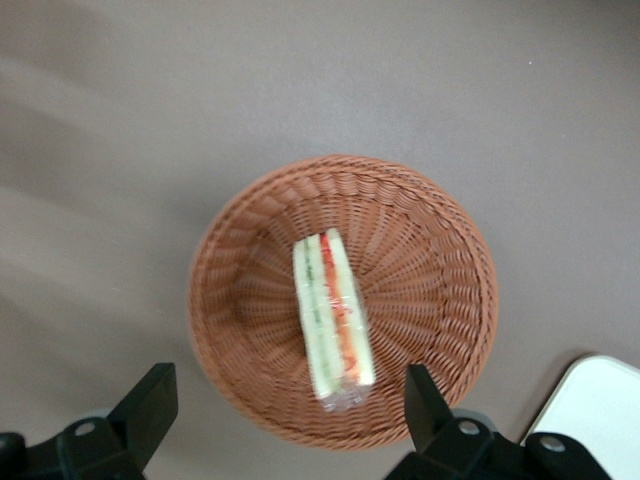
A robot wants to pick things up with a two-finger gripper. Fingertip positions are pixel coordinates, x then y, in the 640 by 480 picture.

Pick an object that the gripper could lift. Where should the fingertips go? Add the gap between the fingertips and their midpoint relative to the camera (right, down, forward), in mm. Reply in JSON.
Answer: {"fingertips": [[295, 342], [379, 331]], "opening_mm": 72, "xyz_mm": [12, 77, 325]}

